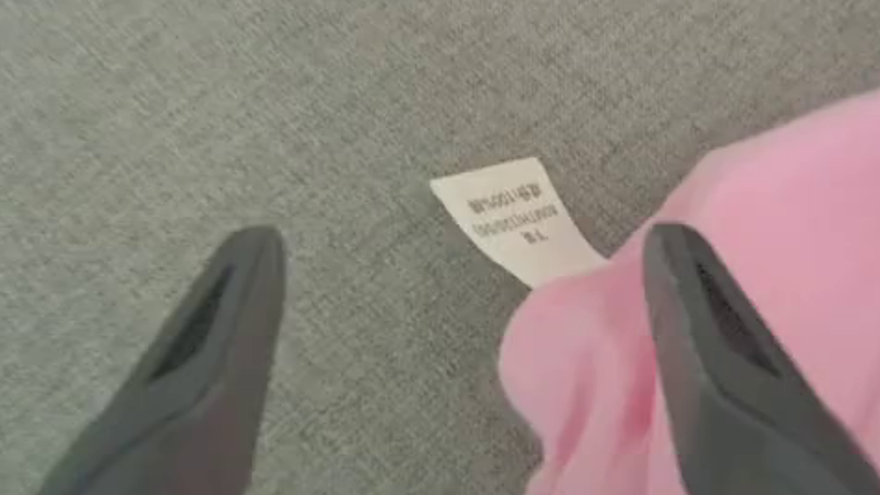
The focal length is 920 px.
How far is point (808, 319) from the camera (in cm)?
15.3
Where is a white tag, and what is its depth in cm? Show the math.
Pixel: (499, 201)
Edge pixels: (479, 247), (557, 197)
Size in the image = √((557 − 479)² + (247 − 197)²) = 93 px
True size ≈ 1.8 cm
Depth = focal length × true size / size in the image = 920 × 1.8 / 93 = 17.8 cm
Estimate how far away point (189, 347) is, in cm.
8.9
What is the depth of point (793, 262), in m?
0.154
